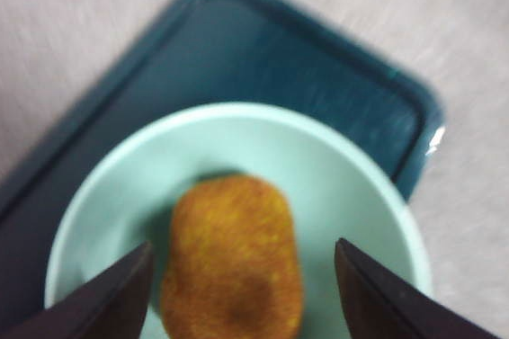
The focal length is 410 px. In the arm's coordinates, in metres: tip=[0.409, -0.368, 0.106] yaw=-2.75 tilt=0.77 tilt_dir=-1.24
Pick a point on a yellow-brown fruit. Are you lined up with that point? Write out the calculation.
Yellow-brown fruit: at (232, 280)
Where the gripper would land if it went straight down: (244, 265)
Offset right in the picture ≈ -0.004 m
Offset up in the picture ≈ -0.005 m
Picture right, in the arm's axes = (cos(yaw), sin(yaw)) = (cos(-2.75), sin(-2.75)) = (-0.924, -0.382)
Picture up, in the arm's axes = (-sin(yaw), cos(yaw)) = (0.382, -0.924)
Move = offset right × picture right + offset up × picture up = -0.004 × (-0.924, -0.382) + (-0.005) × (0.382, -0.924) = (0.002, 0.006) m
New position = tip + move = (0.409, -0.368) + (0.002, 0.006) = (0.411, -0.362) m
Distance to move = √(0.002² + 0.006²) = 0.006 m
Lined up (within 0.02 m)? 0.006 < 0.02, so yes
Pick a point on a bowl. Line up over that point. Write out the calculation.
Bowl: at (365, 199)
Where the gripper would land if it went straight down: (244, 265)
Offset right in the picture ≈ 0.046 m
Offset up in the picture ≈ 0.024 m
Picture right, in the arm's axes = (cos(yaw), sin(yaw)) = (cos(-2.75), sin(-2.75)) = (-0.924, -0.382)
Picture up, in the arm's axes = (-sin(yaw), cos(yaw)) = (0.382, -0.924)
Move = offset right × picture right + offset up × picture up = 0.046 × (-0.924, -0.382) + 0.024 × (0.382, -0.924) = (-0.033, -0.040) m
New position = tip + move = (0.409, -0.368) + (-0.033, -0.040) = (0.376, -0.408) m
Distance to move = √((-0.033)² + (-0.040)²) = 0.052 m
Lined up to begin with (within 0.02 m)? 0.052 ≥ 0.02, so no
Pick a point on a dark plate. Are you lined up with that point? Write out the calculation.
Dark plate: at (293, 64)
Where the gripper would land if it went straight down: (244, 265)
Offset right in the picture ≈ 0.030 m
Offset up in the picture ≈ 0.118 m
Picture right, in the arm's axes = (cos(yaw), sin(yaw)) = (cos(-2.75), sin(-2.75)) = (-0.924, -0.382)
Picture up, in the arm's axes = (-sin(yaw), cos(yaw)) = (0.382, -0.924)
Move = offset right × picture right + offset up × picture up = 0.030 × (-0.924, -0.382) + 0.118 × (0.382, -0.924) = (0.017, -0.120) m
New position = tip + move = (0.409, -0.368) + (0.017, -0.120) = (0.426, -0.488) m
Distance to move = √(0.017² + (-0.120)²) = 0.121 m
Lined up (within 0.02 m)? 0.121 ≥ 0.02, so no
